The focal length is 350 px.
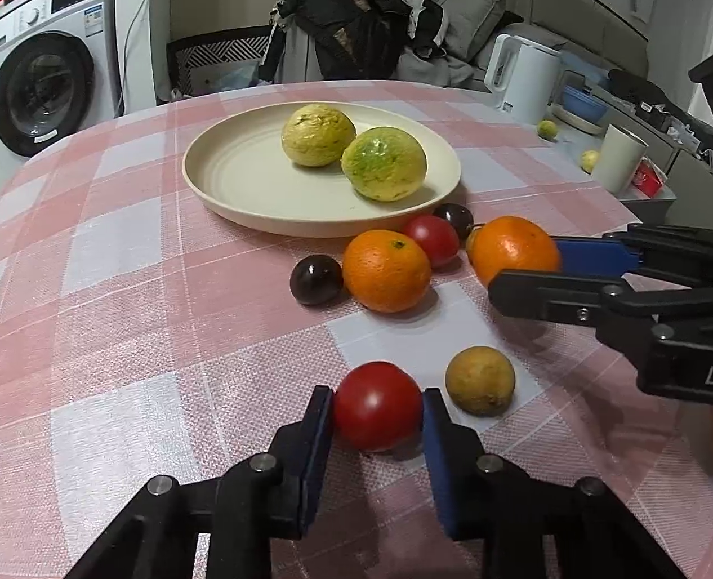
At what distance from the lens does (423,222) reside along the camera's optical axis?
0.18 m

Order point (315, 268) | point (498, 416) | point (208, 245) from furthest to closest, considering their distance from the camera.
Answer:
1. point (208, 245)
2. point (315, 268)
3. point (498, 416)

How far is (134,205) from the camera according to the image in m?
0.22

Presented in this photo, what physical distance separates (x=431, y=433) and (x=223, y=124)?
0.909 feet

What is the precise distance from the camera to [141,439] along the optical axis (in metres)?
0.11

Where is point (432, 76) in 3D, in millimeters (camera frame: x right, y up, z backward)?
(254, 758, -1040)

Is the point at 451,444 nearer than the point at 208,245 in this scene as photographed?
Yes

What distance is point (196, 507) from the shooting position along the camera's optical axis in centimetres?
6.5

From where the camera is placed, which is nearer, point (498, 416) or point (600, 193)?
point (498, 416)

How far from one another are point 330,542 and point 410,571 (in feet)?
0.10

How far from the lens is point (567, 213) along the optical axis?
0.853 ft

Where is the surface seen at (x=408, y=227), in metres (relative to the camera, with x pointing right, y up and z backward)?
(0.027, 0.033, -0.182)

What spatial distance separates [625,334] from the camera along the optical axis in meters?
0.07

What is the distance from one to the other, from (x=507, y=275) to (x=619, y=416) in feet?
0.35

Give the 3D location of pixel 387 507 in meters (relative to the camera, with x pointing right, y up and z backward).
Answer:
(0.010, -0.078, -0.107)

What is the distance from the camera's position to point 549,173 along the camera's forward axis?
0.31m

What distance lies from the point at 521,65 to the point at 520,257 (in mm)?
829

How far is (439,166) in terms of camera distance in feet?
0.80

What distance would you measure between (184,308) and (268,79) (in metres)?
1.51

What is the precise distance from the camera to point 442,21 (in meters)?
1.03

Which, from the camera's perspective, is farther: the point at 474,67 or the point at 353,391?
the point at 474,67

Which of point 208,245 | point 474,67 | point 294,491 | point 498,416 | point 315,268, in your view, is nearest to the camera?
point 294,491

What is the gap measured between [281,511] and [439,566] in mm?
72
